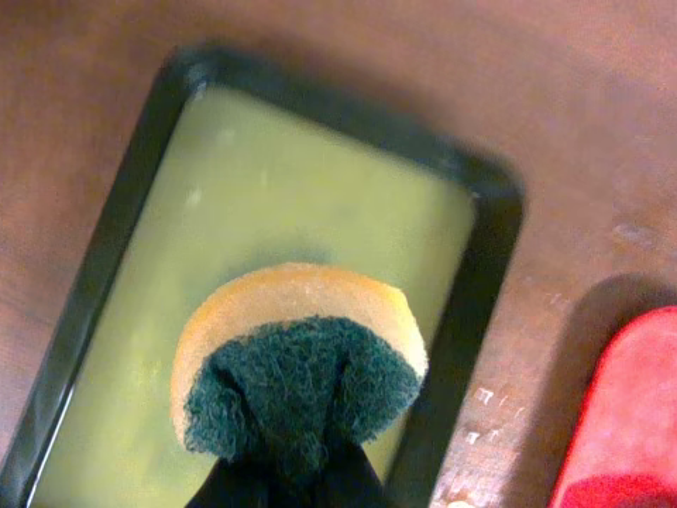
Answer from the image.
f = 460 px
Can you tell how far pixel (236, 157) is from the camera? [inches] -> From the viewpoint of this photo, pixel (236, 157) is 9.5 in away.
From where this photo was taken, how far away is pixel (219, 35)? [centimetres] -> Pixel (219, 35) lies at roughly 24.7 cm from the camera.
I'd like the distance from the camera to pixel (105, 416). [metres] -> From the viewpoint of this photo, pixel (105, 416) is 0.222 m away.
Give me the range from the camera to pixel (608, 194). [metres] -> From the lens, pixel (608, 194) is about 0.293 m away.
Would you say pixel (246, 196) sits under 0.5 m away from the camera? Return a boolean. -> True
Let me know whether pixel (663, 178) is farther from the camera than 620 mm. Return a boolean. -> False
